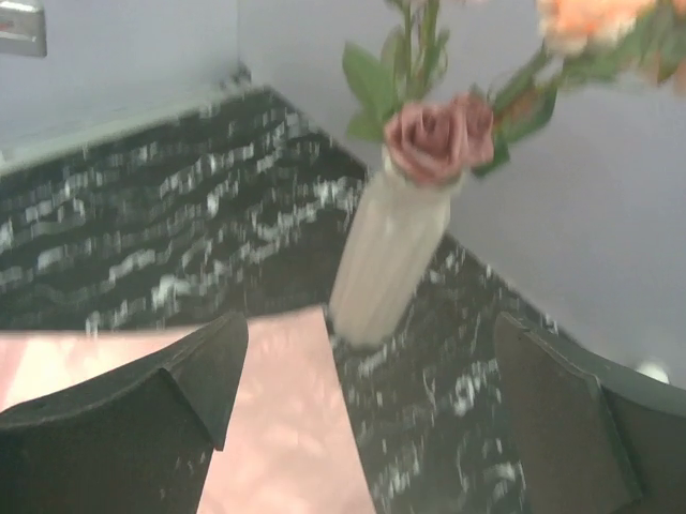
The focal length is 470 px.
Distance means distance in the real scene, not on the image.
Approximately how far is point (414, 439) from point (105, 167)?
50.6 centimetres

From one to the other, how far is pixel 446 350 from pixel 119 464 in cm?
49.4

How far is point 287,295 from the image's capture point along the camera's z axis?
0.548m

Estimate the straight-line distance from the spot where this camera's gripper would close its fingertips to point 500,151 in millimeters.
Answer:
241

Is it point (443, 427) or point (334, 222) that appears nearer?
point (443, 427)

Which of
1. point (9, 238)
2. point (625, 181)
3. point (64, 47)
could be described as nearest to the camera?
point (625, 181)

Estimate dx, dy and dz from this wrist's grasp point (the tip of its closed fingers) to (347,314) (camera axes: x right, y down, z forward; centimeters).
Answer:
(-0.3, 3.9, 33.8)

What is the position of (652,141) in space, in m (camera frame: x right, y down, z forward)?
(0.301, -0.112, 0.429)

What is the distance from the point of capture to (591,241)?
52.1cm

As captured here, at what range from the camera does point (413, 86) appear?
1.101 ft

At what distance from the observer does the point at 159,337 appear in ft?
1.597

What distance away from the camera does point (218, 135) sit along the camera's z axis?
698mm

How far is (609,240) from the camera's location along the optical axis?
19.88 inches

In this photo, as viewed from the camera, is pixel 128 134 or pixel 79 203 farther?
pixel 128 134

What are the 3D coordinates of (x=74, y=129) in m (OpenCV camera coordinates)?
(-0.363, -0.174, 0.655)

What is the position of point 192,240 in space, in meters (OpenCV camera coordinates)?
(-0.180, -0.020, 0.573)

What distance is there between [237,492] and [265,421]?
2.59 inches

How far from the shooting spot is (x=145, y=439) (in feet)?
0.281

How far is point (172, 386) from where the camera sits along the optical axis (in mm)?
97

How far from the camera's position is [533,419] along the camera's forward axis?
0.359 feet

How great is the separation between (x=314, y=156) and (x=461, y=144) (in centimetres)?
45.3

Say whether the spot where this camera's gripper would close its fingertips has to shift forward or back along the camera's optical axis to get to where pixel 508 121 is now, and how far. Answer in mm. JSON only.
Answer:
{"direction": "forward", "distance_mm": 171}

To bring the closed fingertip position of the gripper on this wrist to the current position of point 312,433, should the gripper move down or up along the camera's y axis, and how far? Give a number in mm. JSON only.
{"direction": "down", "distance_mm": 151}

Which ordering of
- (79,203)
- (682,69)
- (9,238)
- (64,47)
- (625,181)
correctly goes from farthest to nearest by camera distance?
(64,47) → (79,203) → (9,238) → (625,181) → (682,69)

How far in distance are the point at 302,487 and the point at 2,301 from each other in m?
0.351

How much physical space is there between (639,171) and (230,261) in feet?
1.501

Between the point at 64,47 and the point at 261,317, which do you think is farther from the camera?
the point at 64,47
